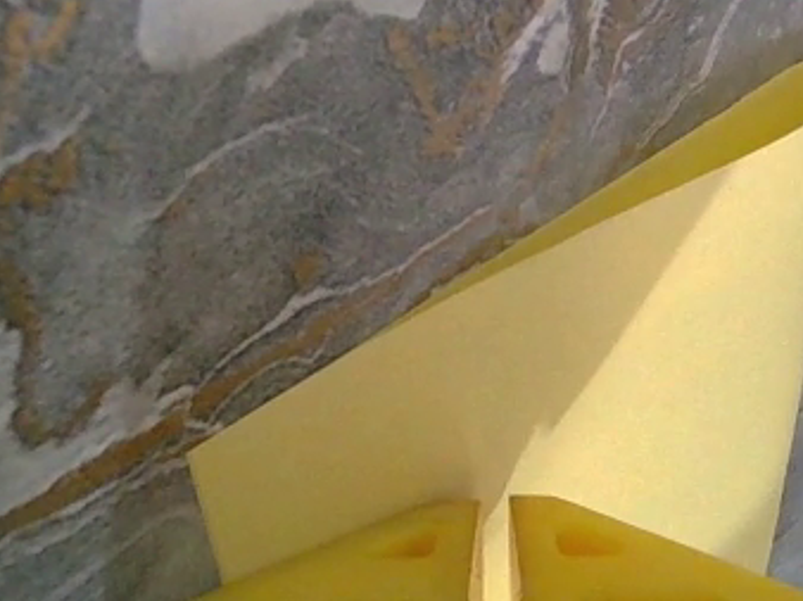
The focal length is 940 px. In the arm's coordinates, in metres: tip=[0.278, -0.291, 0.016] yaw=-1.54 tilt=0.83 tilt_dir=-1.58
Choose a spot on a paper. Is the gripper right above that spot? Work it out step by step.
Paper: pixel (611, 369)
Spot straight below the gripper: (463, 529)
Gap right in the image ≈ 0.023 m
Gap up in the image ≈ 0.008 m
Image right, in the arm's axes = (cos(yaw), sin(yaw)) = (cos(-1.54), sin(-1.54)) = (0.031, -1.000)
Image up, in the arm's axes = (-sin(yaw), cos(yaw)) = (1.000, 0.031)
Move = gap right × image right + gap up × image up = 0.023 × (0.031, -1.000) + 0.008 × (1.000, 0.031) = (0.009, -0.023) m
Goal = tip + move = (0.278, -0.291) + (0.009, -0.023) = (0.287, -0.314) m
Length of the move = √(0.009² + (-0.023)²) = 0.025 m
Lined up (within 0.02 m)? 0.025 ≥ 0.02, so no
